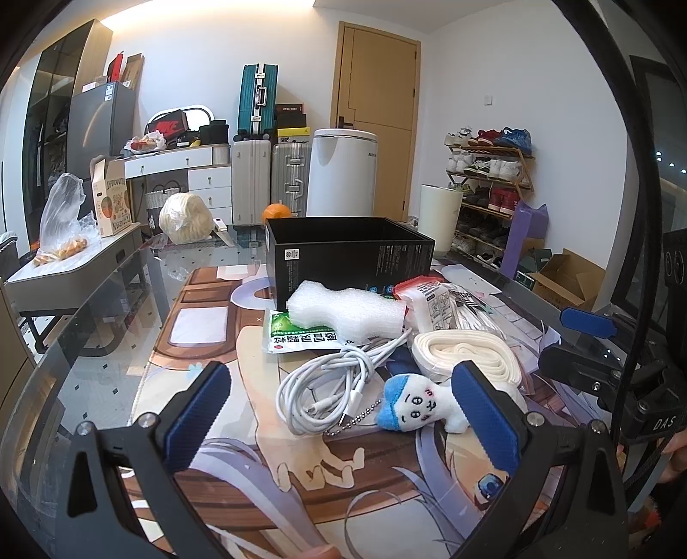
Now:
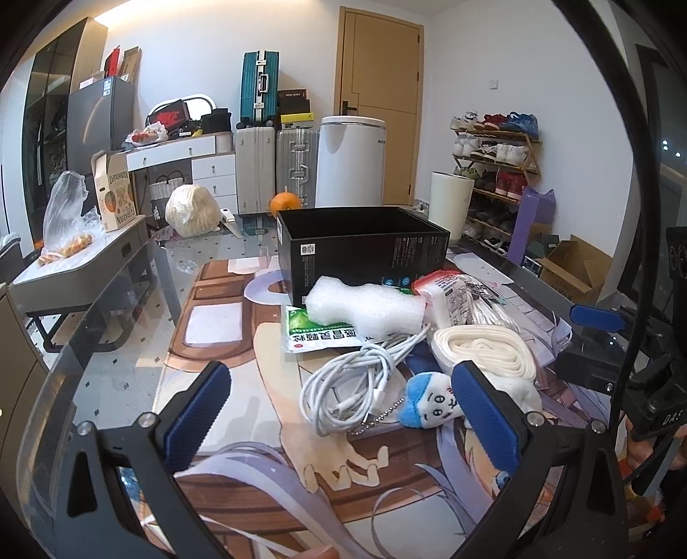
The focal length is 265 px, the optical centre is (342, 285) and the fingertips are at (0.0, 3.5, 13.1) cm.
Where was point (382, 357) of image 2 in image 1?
[360, 359]
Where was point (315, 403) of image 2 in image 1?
[289, 401]
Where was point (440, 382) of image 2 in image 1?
[418, 384]
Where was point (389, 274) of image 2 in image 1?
[374, 282]
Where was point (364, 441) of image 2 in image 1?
[340, 442]
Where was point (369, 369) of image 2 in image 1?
[347, 371]
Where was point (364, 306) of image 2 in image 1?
[345, 310]
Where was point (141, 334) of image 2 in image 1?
[132, 341]
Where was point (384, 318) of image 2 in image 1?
[364, 322]
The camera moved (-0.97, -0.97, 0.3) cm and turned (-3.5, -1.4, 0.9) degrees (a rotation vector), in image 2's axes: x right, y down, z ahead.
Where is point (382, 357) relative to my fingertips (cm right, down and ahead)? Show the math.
Same point in image 1: (360, 359)
Lens distortion: small
Without the rotation = (360, 359) rotated by (3.5, 1.4, -0.9) degrees = (367, 342)
Shift in x = 367 − 382 = -15 px
Pixels from centre = 367 − 342 = 25 px
Depth = (focal length × move right − pixels from centre × move ahead) / shift = (265 × (-0.97) − 25 × 0.3) / (-15) = (-257.05 − 7.5) / (-15) = -264.55 / (-15) = 17.6 cm
Right of the camera = (x − centre x) × depth / focal length = (382 − 342) × 17.6 / 265 = 2.7 cm
Down from the camera = (y − centre y) × depth / focal length = (357 − 285) × 17.6 / 265 = 4.8 cm
Offset = (right, down, depth) − fingertips = (2.7, 4.8, 17.6) − (0.0, 3.5, 13.1) = (2.7, 1.3, 4.5) cm
Between the fingers? no
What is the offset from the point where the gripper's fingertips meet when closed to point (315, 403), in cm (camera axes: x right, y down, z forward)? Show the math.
Same point in image 1: (289, 401)
Lens distortion: small
Without the rotation = (289, 401) rotated by (3.5, 1.4, -0.9) degrees = (299, 382)
Shift in y = 382 − 403 = -21 px
Pixels from centre = 382 − 285 = 97 px
Depth = (focal length × move down − pixels from centre × move ahead) / shift = (265 × (-0.97) − 97 × 0.3) / (-21) = (-257.05 − 29.1) / (-21) = -286.15 / (-21) = 13.6 cm
Right of the camera ≈ -1.5 cm
Down from the camera ≈ 6.5 cm
Offset = (right, down, depth) − fingertips = (-1.5, 6.5, 13.6) − (0.0, 3.5, 13.1) = (-1.5, 3.0, 0.5) cm
Between the fingers? no
